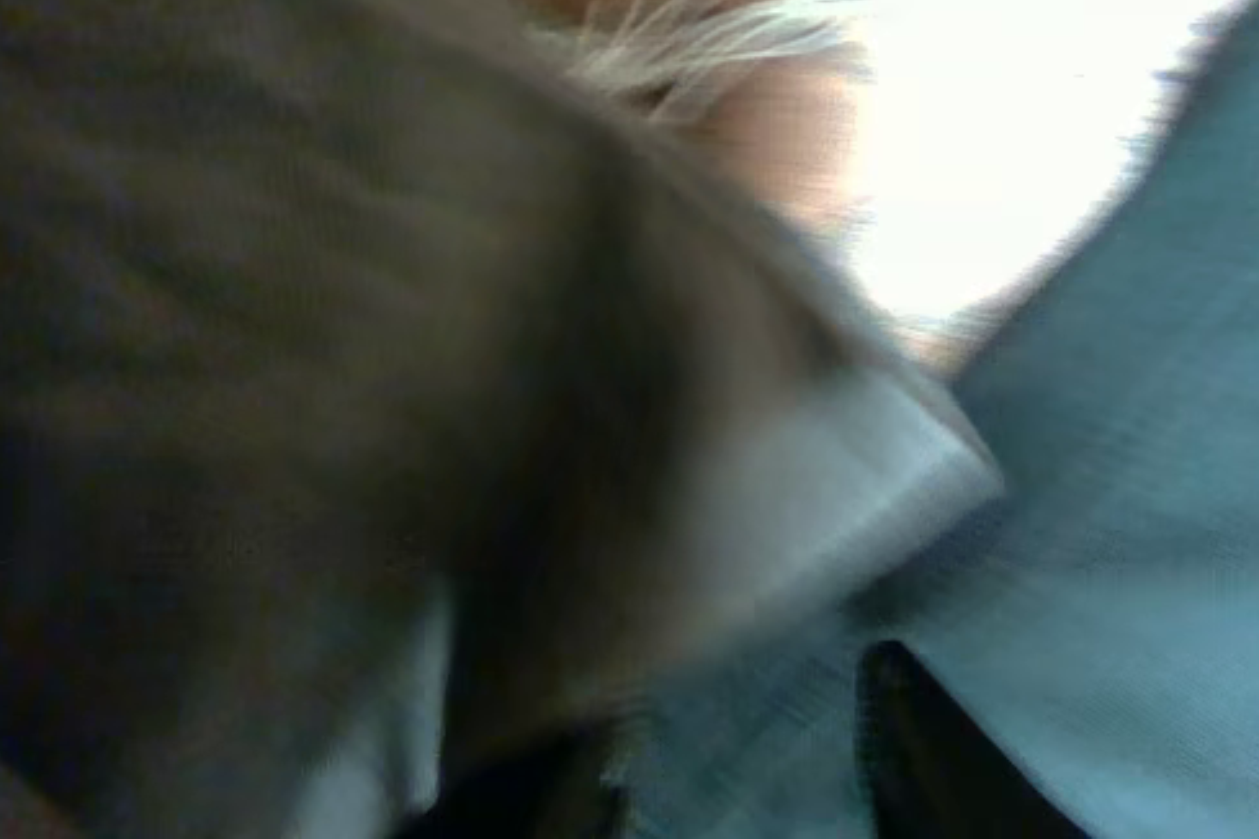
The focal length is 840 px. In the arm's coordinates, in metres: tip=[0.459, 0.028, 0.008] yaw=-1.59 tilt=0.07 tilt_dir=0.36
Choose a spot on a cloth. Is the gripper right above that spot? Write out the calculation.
Cloth: at (431, 423)
Going straight down, the gripper lands at: (752, 605)
Offset right in the picture ≈ -0.037 m
Offset up in the picture ≈ 0.027 m
Picture right, in the arm's axes = (cos(yaw), sin(yaw)) = (cos(-1.59), sin(-1.59)) = (-0.019, -1.000)
Picture up, in the arm's axes = (-sin(yaw), cos(yaw)) = (1.000, -0.019)
Move = offset right · picture right + offset up · picture up = -0.037 · (-0.019, -1.000) + 0.027 · (1.000, -0.019) = (0.028, 0.036) m
New position = tip + move = (0.459, 0.028) + (0.028, 0.036) = (0.487, 0.064) m
Length of the move = √(0.028² + 0.036²) = 0.046 m
Lined up (within 0.02 m)? 0.046 ≥ 0.02, so no
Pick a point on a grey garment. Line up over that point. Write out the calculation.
Grey garment: at (1249, 621)
Going straight down, the gripper lands at: (752, 605)
Offset right in the picture ≈ 0.064 m
Offset up in the picture ≈ -0.002 m
Picture right, in the arm's axes = (cos(yaw), sin(yaw)) = (cos(-1.59), sin(-1.59)) = (-0.019, -1.000)
Picture up, in the arm's axes = (-sin(yaw), cos(yaw)) = (1.000, -0.019)
Move = offset right · picture right + offset up · picture up = 0.064 · (-0.019, -1.000) + (-0.002) · (1.000, -0.019) = (-0.003, -0.064) m
New position = tip + move = (0.459, 0.028) + (-0.003, -0.064) = (0.456, -0.036) m
Length of the move = √((-0.003)² + (-0.064)²) = 0.064 m
Lined up to begin with (within 0.02 m)? 0.064 ≥ 0.02, so no
